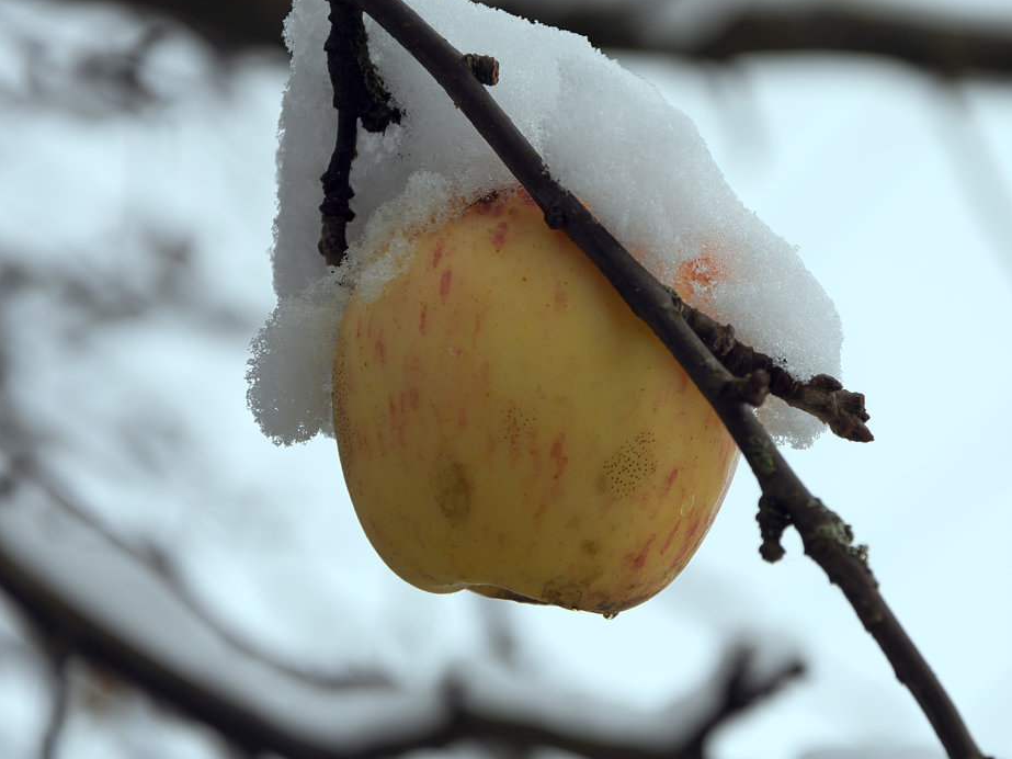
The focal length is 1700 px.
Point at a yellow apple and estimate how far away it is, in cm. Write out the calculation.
Position in the image: (522, 422)
Endpoints: (400, 273), (660, 589)
Span in pixels = √((660 - 400)² + (589 - 273)²) = 409 px
Actual span ≈ 7.3 cm
Distance = focal length · actual span / span in pixels = 1700 · 7.3 / 409 = 30.3 cm
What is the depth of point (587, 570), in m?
0.308
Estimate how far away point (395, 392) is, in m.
0.304
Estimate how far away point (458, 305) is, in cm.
29.9
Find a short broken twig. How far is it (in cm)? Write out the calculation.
Position in the image: (783, 381)
Endpoints: (672, 302), (873, 433)
Span in pixels = √((873 - 672)² + (433 - 302)²) = 240 px
Actual span ≈ 4.0 cm
Distance = focal length · actual span / span in pixels = 1700 · 4.0 / 240 = 28.3 cm
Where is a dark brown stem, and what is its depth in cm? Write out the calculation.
Position in the image: (351, 114)
Endpoints: (338, 263), (356, 9)
Span in pixels = √((356 - 338)² + (263 - 9)²) = 255 px
Actual span ≈ 4.6 cm
Distance = focal length · actual span / span in pixels = 1700 · 4.6 / 255 = 30.7 cm
